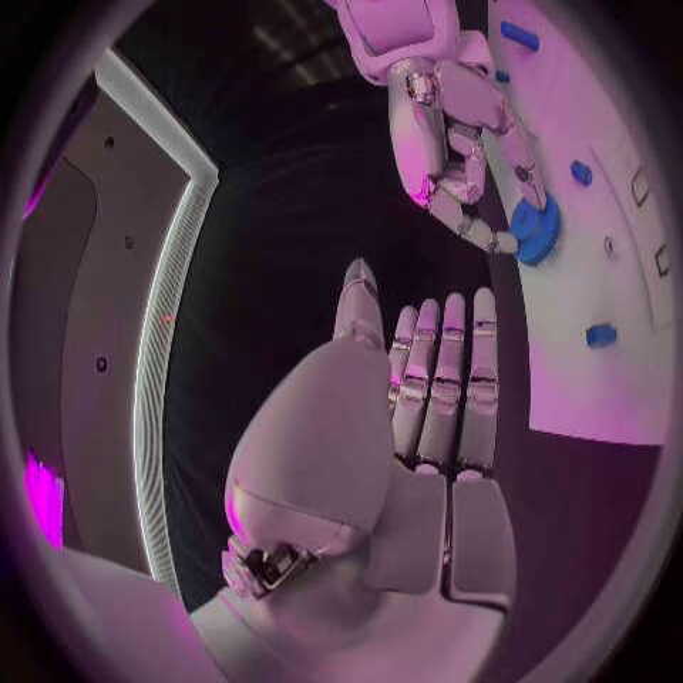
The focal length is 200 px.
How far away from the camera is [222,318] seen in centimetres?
80.1

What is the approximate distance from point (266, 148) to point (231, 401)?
1279 millimetres

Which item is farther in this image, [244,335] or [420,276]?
[244,335]

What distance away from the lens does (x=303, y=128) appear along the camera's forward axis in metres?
0.892

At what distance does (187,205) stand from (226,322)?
3.356ft

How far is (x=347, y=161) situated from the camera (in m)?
0.724

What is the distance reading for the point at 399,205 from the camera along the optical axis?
0.593 m

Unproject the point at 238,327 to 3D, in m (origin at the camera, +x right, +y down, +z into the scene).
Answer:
(-0.453, -0.047, 0.751)

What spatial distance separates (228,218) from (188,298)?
469 mm

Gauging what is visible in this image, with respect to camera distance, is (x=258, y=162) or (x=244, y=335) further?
(x=258, y=162)

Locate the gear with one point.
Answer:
(535, 226)

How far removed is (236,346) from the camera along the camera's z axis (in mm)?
736

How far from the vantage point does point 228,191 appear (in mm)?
1058

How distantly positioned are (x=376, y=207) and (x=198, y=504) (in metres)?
1.344

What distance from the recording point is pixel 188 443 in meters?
0.754

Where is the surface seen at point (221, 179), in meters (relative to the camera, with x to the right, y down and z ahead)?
(-1.017, -1.063, 1.183)

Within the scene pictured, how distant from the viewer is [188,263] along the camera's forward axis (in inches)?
41.47

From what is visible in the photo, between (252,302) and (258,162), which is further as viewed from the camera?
(258,162)
